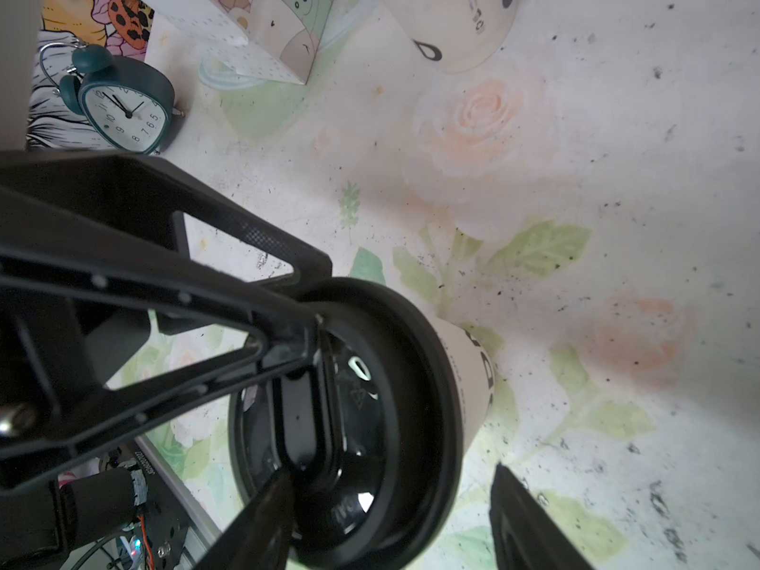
Question: The round black domed lid seen at (390, 394) — how far ahead of the fingertips along the approach axis, in m?
Answer: 0.006m

Question: How do I reposition the tool tip sideways and up or down so it's aimed at the round black domed lid seen at (390, 394), in m?
Answer: left 0.001m and up 0.026m

